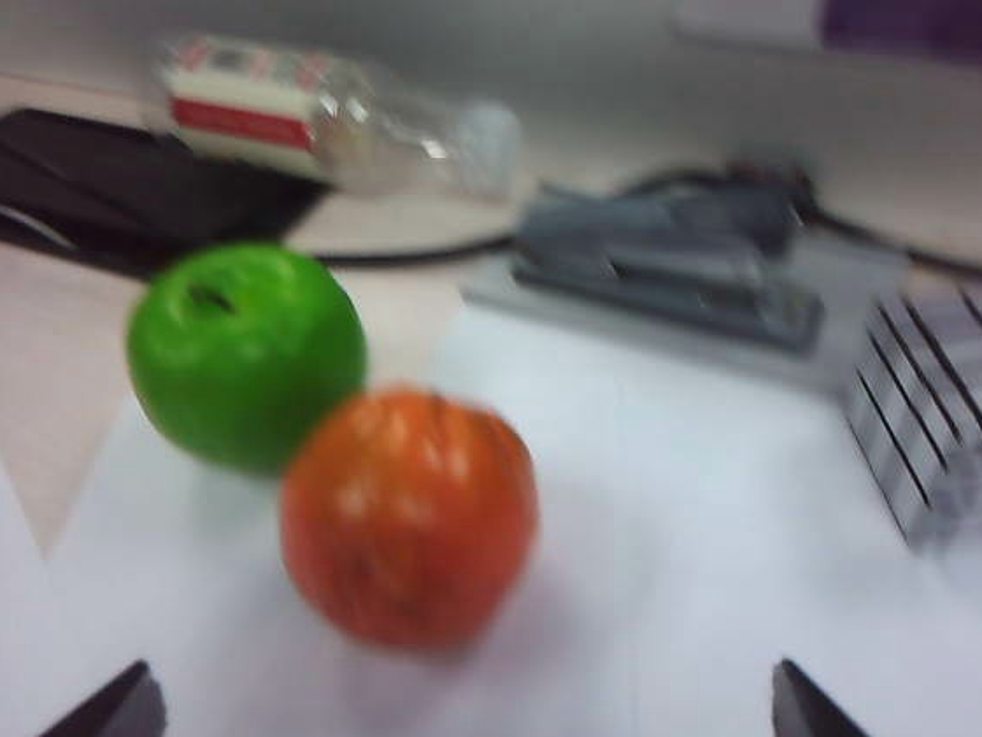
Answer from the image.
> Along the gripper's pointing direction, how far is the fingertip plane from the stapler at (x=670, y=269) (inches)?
Around 9.8 inches to go.
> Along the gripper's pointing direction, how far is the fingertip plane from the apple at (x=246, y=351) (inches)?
Around 6.4 inches to go.
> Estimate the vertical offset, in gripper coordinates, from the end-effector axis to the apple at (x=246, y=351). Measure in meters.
Go 0.054 meters down.
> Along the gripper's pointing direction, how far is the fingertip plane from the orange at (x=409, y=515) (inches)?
Around 3.7 inches to go.
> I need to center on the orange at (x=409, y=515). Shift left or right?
For the orange at (x=409, y=515), it's left.
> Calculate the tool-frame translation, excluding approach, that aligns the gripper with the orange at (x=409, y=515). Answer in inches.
Shift 1.1 inches left and 2.5 inches down.
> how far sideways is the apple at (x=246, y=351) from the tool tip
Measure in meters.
Looks like 0.092 meters left.
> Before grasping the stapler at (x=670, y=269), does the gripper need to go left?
No.
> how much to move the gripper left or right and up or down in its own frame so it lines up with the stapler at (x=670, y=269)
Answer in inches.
It's 2.4 inches right and 2.5 inches down.
